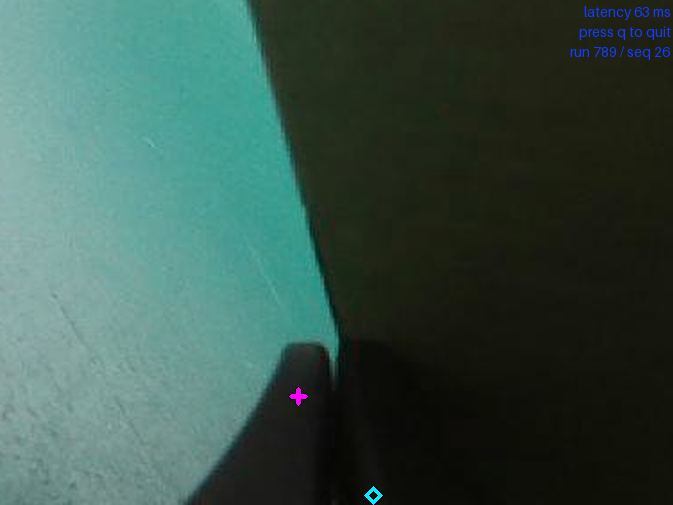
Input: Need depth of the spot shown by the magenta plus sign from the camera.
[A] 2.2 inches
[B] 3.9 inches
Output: [B]
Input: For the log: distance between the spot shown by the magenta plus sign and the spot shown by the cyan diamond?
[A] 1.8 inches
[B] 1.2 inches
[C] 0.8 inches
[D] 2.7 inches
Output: [C]
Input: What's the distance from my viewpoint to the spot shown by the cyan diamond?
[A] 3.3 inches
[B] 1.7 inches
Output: [A]
